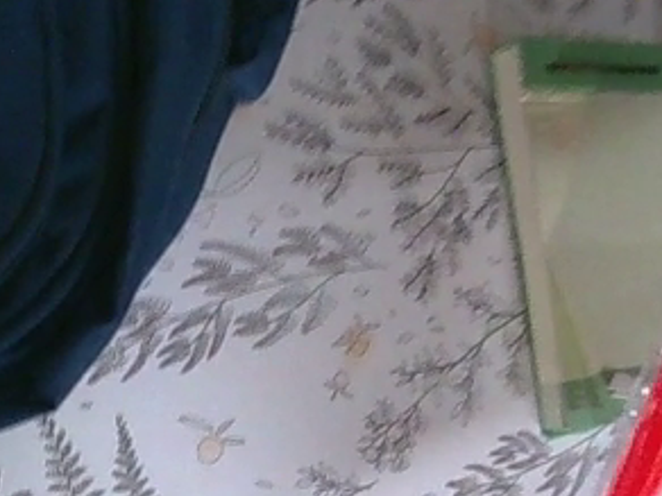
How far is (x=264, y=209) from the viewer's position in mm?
286

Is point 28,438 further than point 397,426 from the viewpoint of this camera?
No

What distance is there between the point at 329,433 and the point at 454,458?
5.2cm

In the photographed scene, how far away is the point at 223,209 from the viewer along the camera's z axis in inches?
10.95

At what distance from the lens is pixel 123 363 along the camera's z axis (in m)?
0.251

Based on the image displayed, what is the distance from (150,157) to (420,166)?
14.7 centimetres

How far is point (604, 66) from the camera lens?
0.356 meters

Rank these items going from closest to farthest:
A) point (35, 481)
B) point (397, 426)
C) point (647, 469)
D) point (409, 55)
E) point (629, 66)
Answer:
point (647, 469) → point (35, 481) → point (397, 426) → point (409, 55) → point (629, 66)

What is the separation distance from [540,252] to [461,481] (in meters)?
0.088

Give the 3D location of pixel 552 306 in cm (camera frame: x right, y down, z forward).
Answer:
(7.9, 2.2, 32.8)

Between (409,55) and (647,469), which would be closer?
(647,469)

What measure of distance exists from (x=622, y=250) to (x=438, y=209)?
75 mm

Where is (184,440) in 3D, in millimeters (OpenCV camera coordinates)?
(-44, 57, 257)

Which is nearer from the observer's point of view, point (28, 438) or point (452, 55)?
point (28, 438)

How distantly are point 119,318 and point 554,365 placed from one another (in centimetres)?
18.4

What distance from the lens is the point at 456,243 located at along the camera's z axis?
0.326m

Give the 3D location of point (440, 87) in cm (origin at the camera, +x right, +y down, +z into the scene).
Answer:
(3.9, -5.8, 33.5)

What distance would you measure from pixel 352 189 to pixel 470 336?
0.226ft

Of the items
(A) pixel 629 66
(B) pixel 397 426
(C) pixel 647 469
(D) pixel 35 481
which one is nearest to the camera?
(C) pixel 647 469

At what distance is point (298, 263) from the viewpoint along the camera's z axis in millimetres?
289

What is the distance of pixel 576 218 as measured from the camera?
0.338 m

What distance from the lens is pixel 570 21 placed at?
0.378m

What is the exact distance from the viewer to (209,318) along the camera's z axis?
269 millimetres
